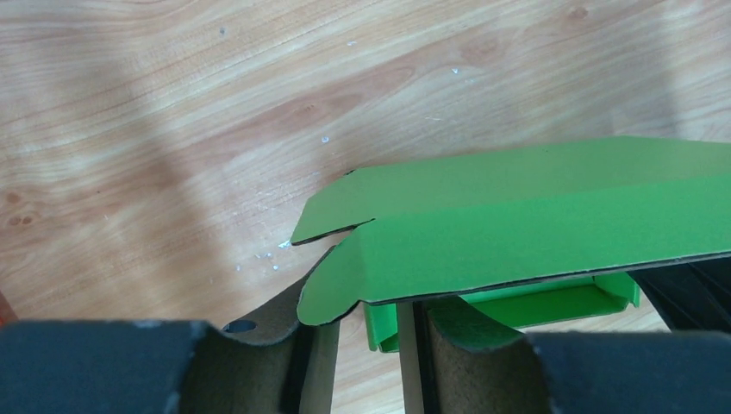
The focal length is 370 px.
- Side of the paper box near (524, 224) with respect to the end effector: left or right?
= right
